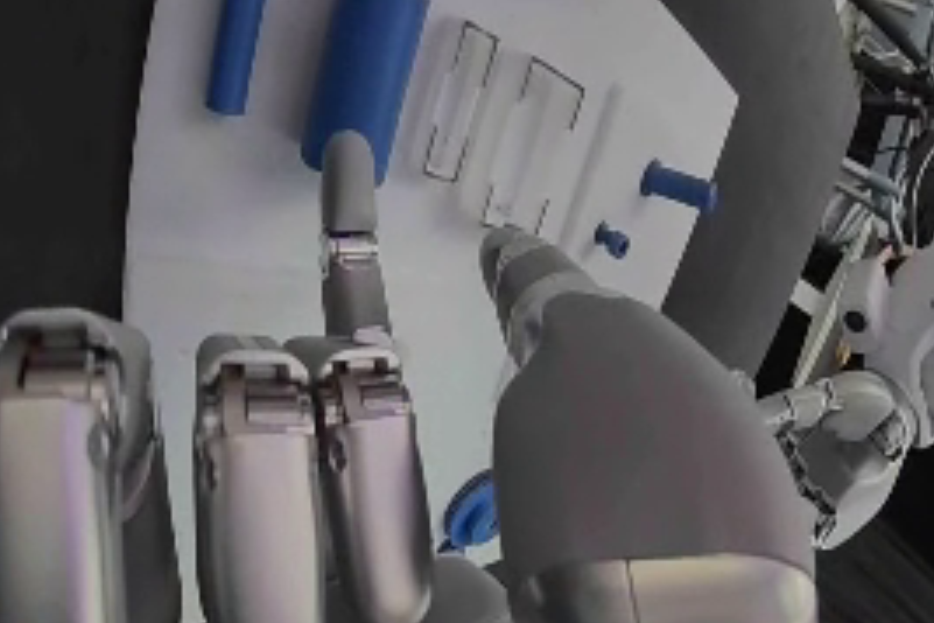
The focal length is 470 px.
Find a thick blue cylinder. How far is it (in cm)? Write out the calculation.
Location: (372, 43)
Endpoints: (323, 63), (408, 83)
Apparent size = √((408 - 323)² + (83 - 63)²) = 87 px
True size ≈ 2.9 cm
Distance = focal length · true size / apparent size = 470 · 2.9 / 87 = 15.7 cm
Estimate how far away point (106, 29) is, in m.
0.130
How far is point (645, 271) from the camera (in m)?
0.329
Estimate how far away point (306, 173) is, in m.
0.183
